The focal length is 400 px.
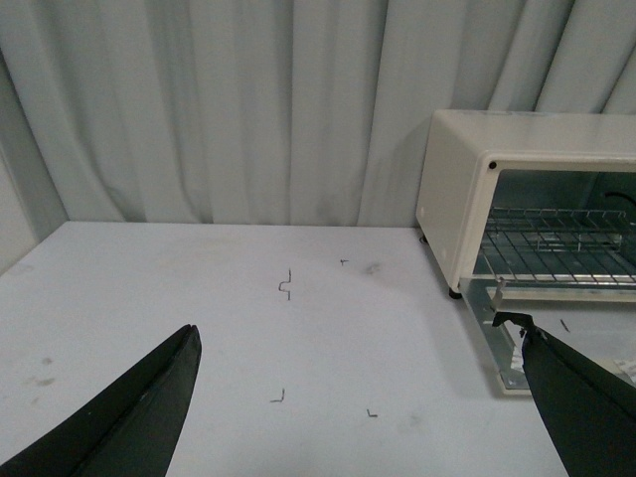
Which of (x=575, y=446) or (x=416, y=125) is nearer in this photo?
(x=575, y=446)

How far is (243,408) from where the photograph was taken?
365 millimetres

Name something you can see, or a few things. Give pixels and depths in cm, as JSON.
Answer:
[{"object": "oven", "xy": [467, 190], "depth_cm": 43.0}, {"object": "side wall", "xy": [15, 199], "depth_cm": 54.4}]

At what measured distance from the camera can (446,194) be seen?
1.628ft

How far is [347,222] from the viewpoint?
660 mm

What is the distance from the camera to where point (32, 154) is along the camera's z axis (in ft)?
1.870

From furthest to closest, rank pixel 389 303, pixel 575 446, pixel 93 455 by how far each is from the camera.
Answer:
1. pixel 389 303
2. pixel 575 446
3. pixel 93 455

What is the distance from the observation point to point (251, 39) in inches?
20.13

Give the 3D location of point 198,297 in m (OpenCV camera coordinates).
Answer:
(-0.152, 0.068, 0.503)

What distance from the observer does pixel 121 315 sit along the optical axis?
474 mm

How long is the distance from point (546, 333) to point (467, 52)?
538 millimetres

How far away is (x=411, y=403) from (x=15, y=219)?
1.871ft

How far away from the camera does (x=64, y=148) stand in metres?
0.581

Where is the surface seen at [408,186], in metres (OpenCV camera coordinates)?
(0.143, -0.091, 0.622)

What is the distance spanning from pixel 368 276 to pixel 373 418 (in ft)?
0.722

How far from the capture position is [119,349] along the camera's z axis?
1.399 feet

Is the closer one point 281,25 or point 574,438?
point 574,438

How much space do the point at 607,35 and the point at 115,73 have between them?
2.121 feet
